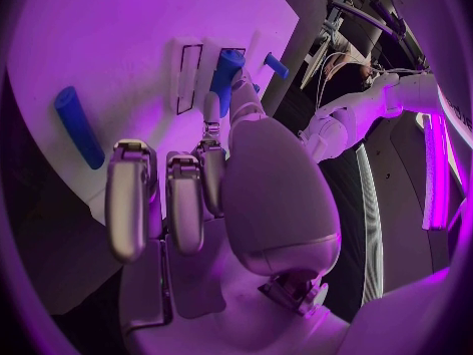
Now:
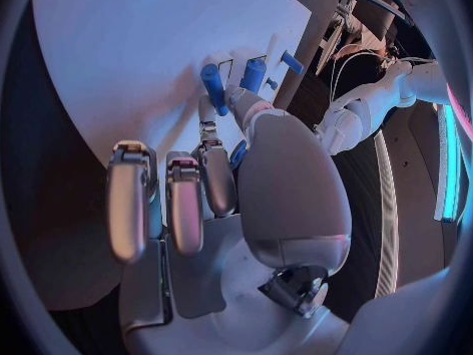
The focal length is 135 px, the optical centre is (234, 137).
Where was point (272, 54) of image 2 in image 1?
[254, 53]
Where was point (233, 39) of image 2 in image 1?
[207, 24]
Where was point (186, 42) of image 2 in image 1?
[146, 16]
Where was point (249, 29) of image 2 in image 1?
[227, 16]
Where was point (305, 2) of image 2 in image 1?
[293, 5]
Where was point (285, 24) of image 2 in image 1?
[270, 22]
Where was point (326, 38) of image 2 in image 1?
[311, 54]
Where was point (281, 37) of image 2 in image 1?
[265, 36]
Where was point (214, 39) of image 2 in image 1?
[183, 19]
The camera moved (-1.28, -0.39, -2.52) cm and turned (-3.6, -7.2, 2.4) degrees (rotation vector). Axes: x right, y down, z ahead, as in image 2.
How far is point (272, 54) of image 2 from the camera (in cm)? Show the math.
Same point in image 1: (254, 53)
Lens distortion: too large to triangulate
Depth by eye ≈ 18.5 cm
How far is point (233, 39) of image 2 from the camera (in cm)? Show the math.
Same point in image 1: (207, 24)
Lens distortion: too large to triangulate
Depth by eye ≈ 11.8 cm
